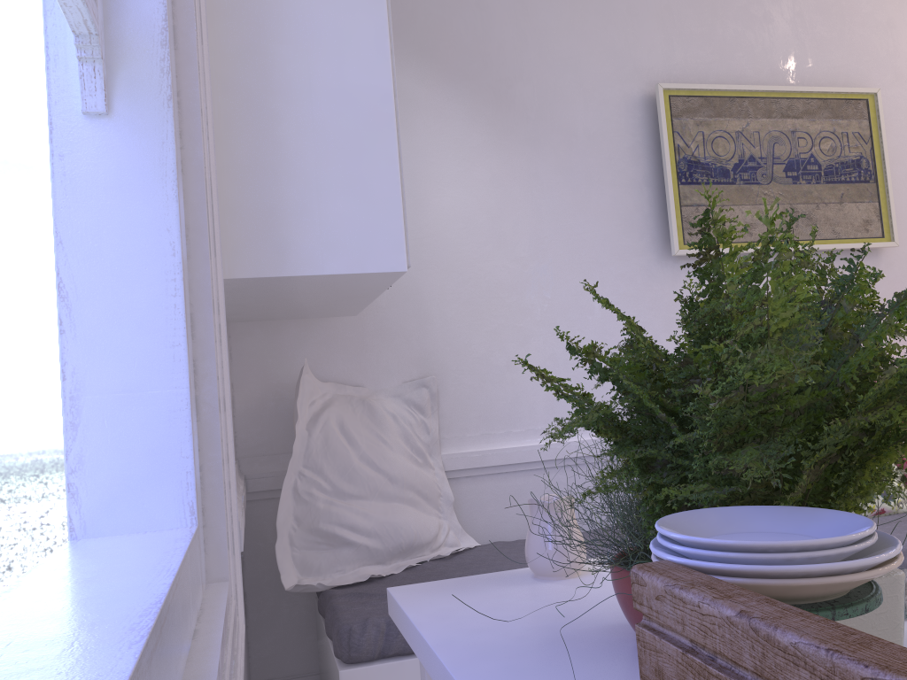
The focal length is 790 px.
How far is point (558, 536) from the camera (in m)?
1.433
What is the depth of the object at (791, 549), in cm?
55.0
